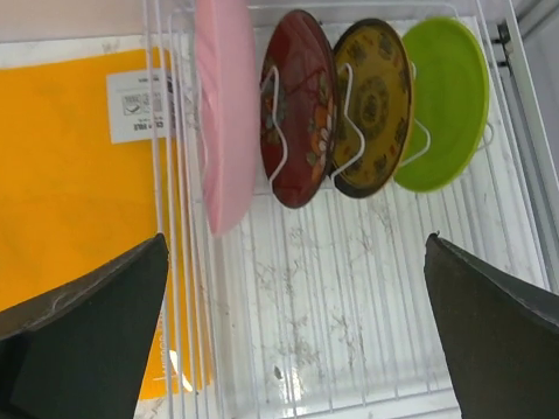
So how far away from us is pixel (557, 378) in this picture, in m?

About 0.074 metres

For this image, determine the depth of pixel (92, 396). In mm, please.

About 101 millimetres

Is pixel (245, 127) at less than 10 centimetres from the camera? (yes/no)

No

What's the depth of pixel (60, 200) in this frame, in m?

About 0.414 metres

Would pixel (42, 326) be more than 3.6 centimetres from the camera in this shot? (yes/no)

Yes

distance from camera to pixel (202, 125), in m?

About 0.410 metres

